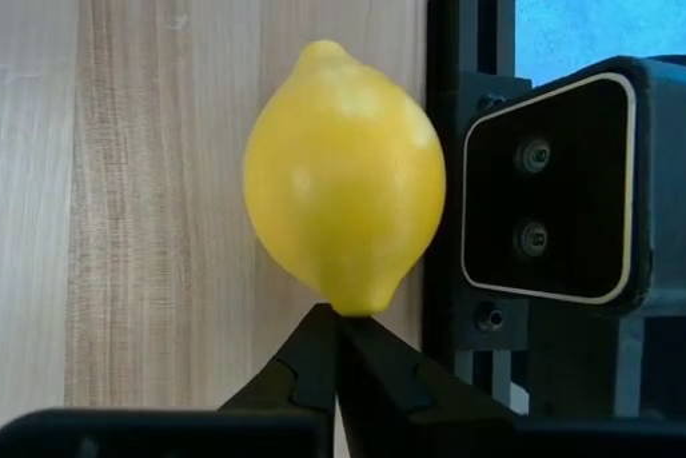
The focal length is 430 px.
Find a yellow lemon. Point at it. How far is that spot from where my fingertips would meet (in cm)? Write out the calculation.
Where the fingertips would meet: pixel (321, 319), depth ≈ 11.0 cm
Yellow lemon: pixel (345, 158), depth ≈ 8.8 cm
Ahead = object depth - fingertip depth = 8.8 - 11.0 = -2.2 cm
Right of the fingertips ≈ 0.3 cm
Down from the fingertips ≈ -3.7 cm
Distance = sqrt(ahead^2 + right^2 + down^2) = sqrt((-2.2)^2 + 0.3^2 + (-3.7)^2) = 4.3 cm
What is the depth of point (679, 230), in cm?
7.1
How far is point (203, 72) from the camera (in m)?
0.11
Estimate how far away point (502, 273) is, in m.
0.10
